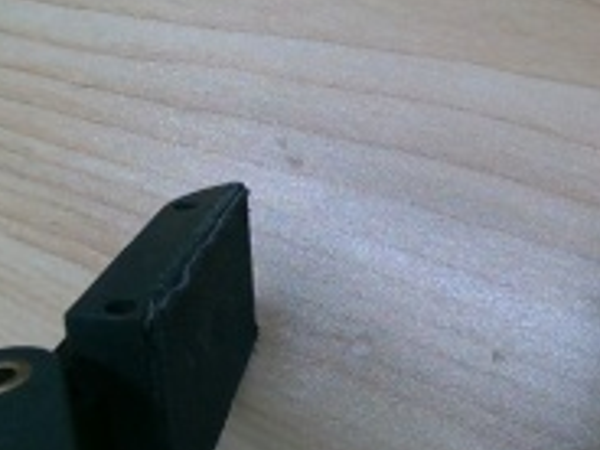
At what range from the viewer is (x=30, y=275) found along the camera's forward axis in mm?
115

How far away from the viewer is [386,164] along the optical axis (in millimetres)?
117

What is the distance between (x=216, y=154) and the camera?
12.2 centimetres

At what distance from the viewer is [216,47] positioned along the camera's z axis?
0.13 m

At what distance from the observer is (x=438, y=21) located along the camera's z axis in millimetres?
130

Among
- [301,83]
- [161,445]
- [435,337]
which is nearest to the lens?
[161,445]

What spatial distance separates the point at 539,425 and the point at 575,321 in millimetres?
17

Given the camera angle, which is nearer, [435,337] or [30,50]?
[435,337]

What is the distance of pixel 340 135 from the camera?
0.396 ft

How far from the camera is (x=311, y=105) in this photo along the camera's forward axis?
0.12 metres

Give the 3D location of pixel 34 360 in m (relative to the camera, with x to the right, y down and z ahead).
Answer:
(-0.024, 0.012, 0.069)

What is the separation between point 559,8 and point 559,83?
0.73 inches

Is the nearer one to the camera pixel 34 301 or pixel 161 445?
pixel 161 445

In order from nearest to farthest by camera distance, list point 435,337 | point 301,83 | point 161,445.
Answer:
point 161,445 → point 435,337 → point 301,83

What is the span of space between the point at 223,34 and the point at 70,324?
8.1 centimetres

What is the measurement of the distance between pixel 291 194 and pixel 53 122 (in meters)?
0.04

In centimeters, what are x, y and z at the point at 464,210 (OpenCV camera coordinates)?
(2.7, -0.2, 11.1)

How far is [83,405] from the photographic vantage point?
0.07m

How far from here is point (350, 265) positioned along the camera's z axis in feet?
0.36

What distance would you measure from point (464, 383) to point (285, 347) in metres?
0.03

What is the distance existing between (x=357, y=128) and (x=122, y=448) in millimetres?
69

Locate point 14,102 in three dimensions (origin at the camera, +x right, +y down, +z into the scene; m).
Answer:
(-0.049, -0.022, 0.132)

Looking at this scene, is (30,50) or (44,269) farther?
(30,50)
